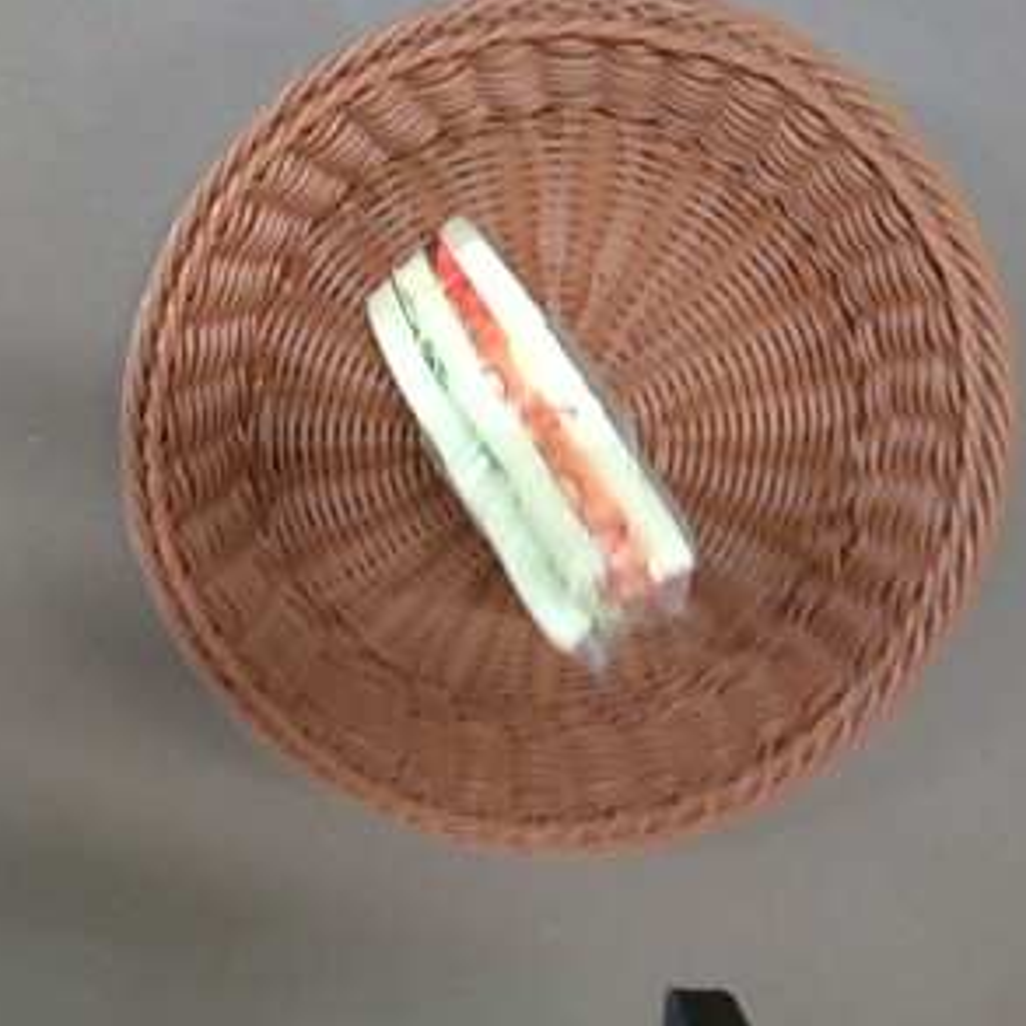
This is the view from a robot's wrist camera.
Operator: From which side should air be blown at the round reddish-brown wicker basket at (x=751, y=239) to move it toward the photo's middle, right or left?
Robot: Right
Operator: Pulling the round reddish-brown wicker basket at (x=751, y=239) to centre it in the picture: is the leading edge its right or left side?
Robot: Left
